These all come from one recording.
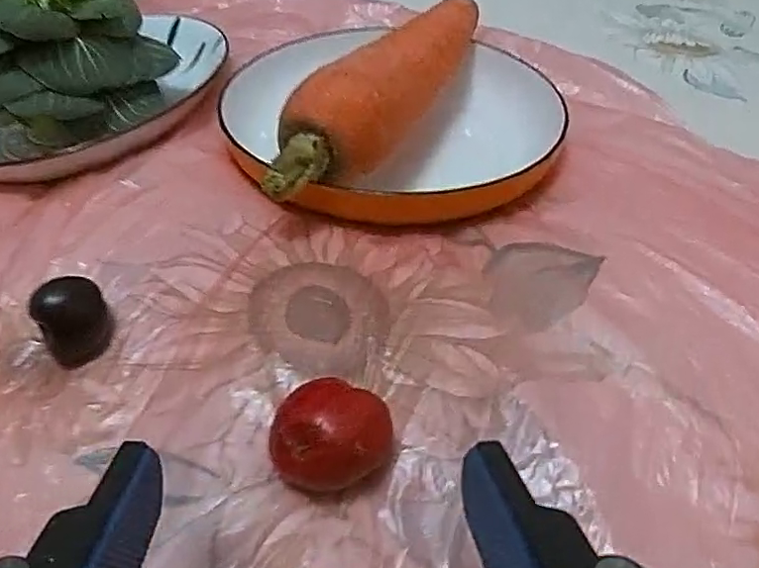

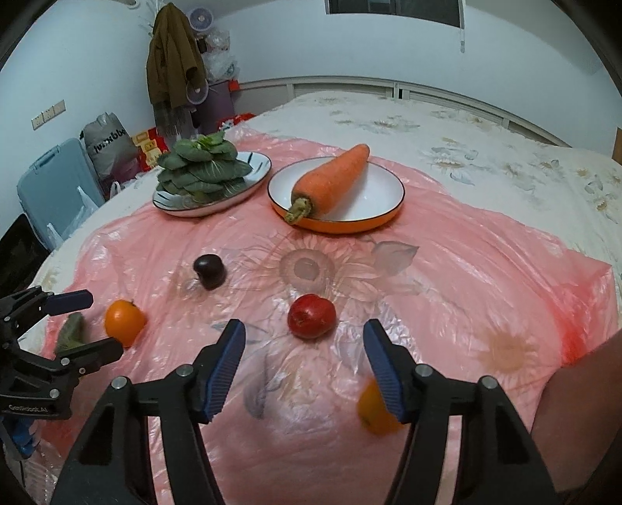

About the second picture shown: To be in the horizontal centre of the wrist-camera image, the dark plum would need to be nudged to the right.
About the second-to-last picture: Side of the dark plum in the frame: left.
